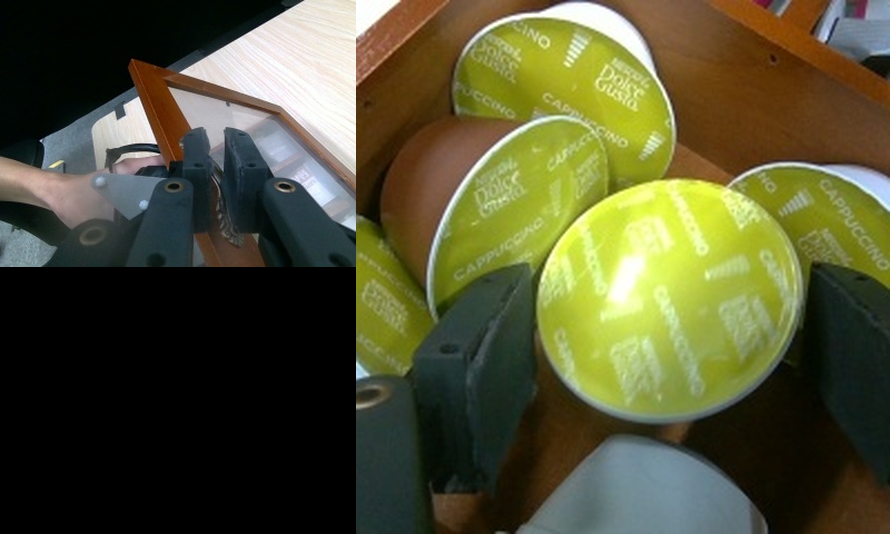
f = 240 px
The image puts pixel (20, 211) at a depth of 18 inches.
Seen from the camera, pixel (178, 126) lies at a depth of 6 inches.
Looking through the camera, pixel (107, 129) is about 20 inches away.
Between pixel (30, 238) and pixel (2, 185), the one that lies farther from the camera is pixel (30, 238).
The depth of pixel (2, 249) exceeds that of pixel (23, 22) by 23 inches.
